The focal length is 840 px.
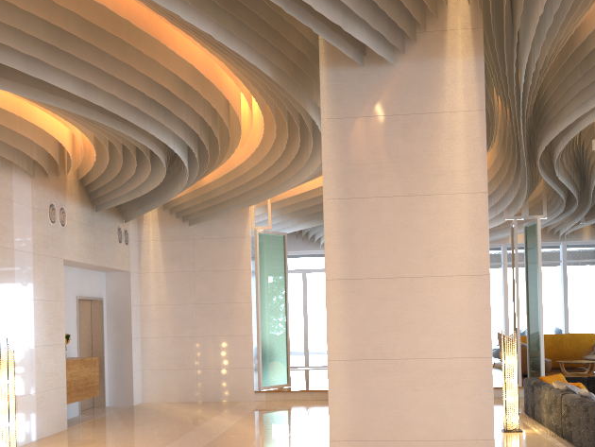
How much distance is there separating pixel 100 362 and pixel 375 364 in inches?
412

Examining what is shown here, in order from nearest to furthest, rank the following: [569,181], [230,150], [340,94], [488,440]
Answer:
[488,440]
[340,94]
[230,150]
[569,181]

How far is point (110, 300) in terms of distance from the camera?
1615cm

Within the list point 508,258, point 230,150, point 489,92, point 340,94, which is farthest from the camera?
point 508,258

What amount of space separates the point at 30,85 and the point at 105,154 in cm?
510

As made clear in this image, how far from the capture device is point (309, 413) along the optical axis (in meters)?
13.9

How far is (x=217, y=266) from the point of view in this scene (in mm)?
16622

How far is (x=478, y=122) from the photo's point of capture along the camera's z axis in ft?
21.4

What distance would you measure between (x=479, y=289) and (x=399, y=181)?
1.02 metres

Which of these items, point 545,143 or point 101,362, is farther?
point 101,362

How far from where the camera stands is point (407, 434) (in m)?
6.31

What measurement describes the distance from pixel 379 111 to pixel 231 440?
581 cm

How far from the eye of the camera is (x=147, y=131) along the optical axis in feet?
30.2

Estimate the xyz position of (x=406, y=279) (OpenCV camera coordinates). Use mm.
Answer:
(835, 429, 6440)

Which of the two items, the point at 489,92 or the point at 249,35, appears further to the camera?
the point at 489,92

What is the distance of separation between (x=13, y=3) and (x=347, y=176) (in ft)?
8.78

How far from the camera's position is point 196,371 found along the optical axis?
16.4 meters

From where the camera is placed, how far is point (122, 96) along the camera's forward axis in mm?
7614

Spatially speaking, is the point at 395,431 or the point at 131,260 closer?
the point at 395,431

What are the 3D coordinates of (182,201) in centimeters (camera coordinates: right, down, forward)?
(-216, -40, 1579)

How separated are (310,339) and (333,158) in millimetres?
17445

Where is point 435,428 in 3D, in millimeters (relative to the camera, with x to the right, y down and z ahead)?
(1056, 1558, 6290)

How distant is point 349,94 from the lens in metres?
6.64
